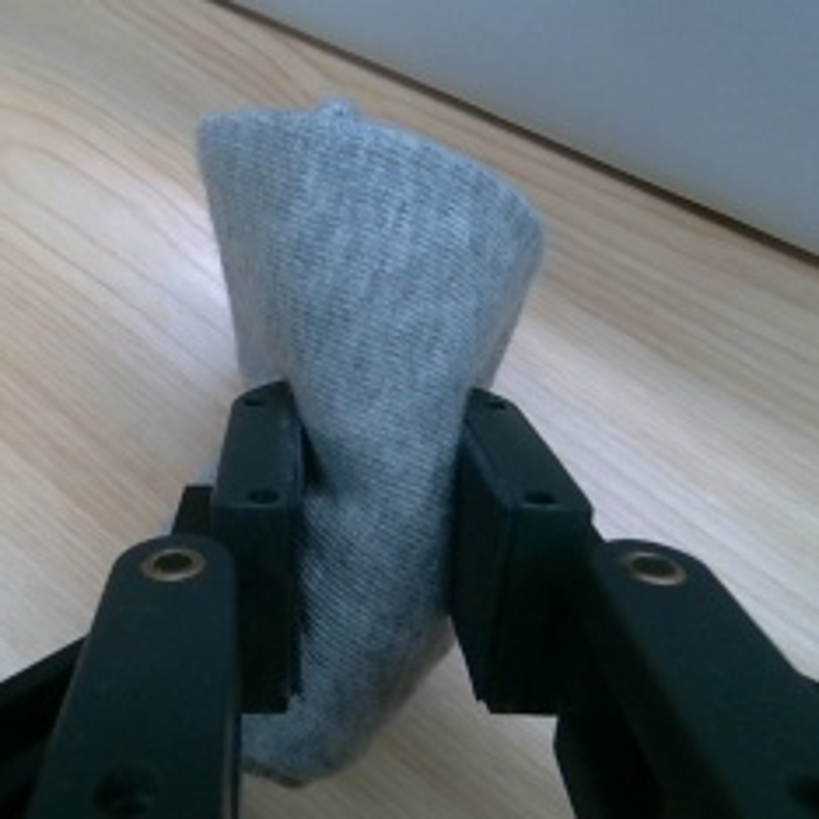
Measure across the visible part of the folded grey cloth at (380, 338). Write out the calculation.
Physical size ~ 6.7 cm
Opposite edges: (363, 118), (408, 690)
Size in pixels = sqrt((408 - 363)**2 + (690 - 118)**2) = 574 px
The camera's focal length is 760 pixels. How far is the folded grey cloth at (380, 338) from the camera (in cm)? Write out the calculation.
Depth = focal length * physical size / size in pixels = 760 * 6.7 / 574 = 8.9 cm
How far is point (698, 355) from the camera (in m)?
0.148
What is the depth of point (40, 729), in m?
0.068
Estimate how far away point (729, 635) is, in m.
0.062
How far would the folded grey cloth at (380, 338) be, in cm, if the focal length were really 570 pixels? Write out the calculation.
Depth = focal length * physical size / size in pixels = 570 * 6.7 / 574 = 6.7 cm
